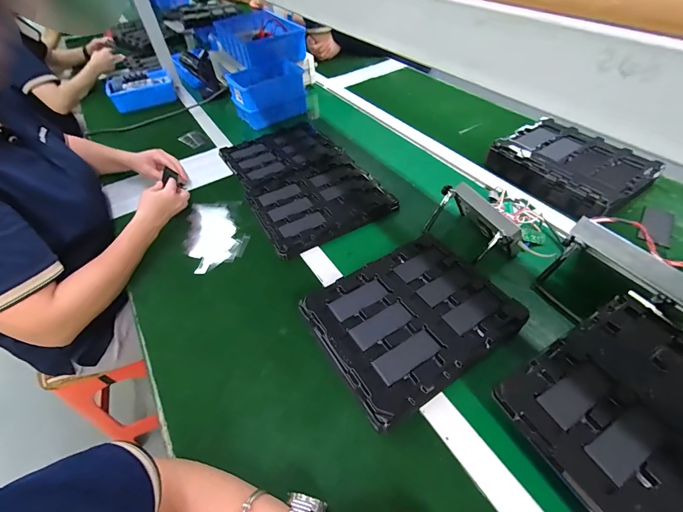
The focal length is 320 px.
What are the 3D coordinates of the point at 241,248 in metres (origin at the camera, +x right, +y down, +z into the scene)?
(-0.199, -0.015, 0.642)

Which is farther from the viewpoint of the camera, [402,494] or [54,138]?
[54,138]

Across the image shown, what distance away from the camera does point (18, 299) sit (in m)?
0.455

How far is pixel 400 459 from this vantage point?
15.56 inches

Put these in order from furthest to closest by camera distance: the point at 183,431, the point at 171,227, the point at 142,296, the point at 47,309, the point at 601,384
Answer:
the point at 171,227 > the point at 142,296 > the point at 47,309 > the point at 183,431 > the point at 601,384

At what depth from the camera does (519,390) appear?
14.70 inches

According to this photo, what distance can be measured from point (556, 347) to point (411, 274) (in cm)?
22.0

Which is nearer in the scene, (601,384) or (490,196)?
(601,384)

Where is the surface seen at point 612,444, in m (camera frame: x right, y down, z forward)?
(0.282, 0.196, 0.334)

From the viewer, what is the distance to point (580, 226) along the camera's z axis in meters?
0.508

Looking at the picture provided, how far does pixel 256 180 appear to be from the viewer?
0.763 metres

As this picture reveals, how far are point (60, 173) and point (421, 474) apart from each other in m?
0.793

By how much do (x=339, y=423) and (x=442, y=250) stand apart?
12.66 inches

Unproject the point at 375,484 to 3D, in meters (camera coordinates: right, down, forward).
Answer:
(0.041, 0.272, 0.384)

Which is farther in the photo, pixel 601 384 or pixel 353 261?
pixel 353 261

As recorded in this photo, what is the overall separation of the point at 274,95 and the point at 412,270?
0.673 m

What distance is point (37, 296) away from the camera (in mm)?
469

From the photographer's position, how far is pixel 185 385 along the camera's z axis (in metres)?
0.457

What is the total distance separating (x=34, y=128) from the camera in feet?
2.073

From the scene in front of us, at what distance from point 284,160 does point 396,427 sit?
66.6cm

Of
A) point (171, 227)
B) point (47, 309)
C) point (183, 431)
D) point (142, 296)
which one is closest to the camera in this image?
point (183, 431)

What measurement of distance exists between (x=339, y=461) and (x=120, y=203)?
0.732 metres

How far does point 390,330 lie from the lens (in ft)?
1.531
